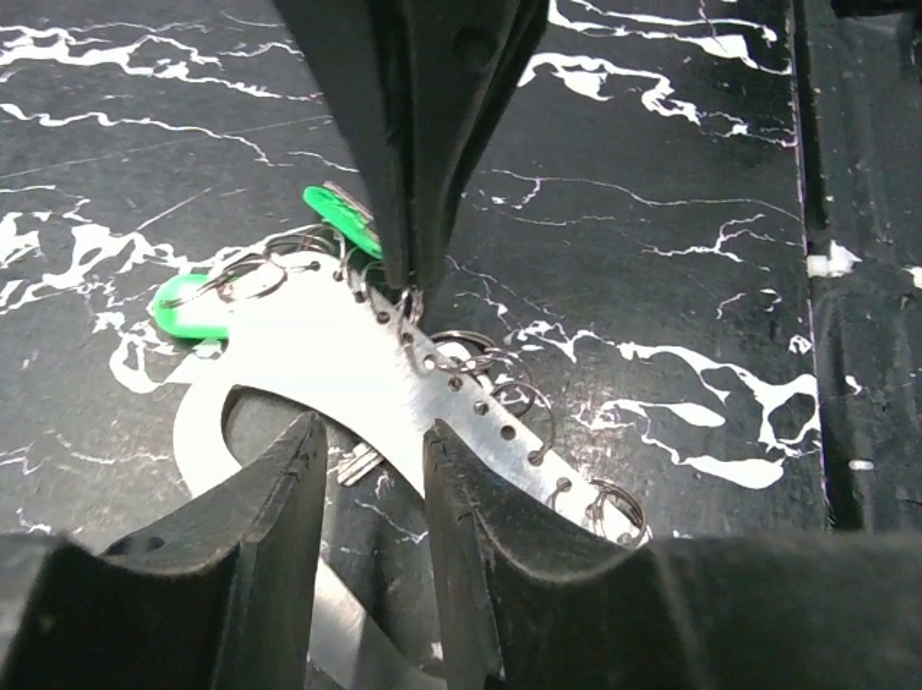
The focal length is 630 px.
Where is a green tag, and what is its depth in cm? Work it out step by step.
Position in the image: (188, 311)
Edge pixels: (151, 307), (221, 307)
Size in the image = 221 − 151 = 70 px
Actual size ≈ 2.3 cm
Depth = focal length × actual size ÷ size in the image = 630 × 2.3 ÷ 70 = 20.7 cm
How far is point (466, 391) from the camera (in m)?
0.183
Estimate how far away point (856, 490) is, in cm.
17.4
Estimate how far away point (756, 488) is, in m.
0.173
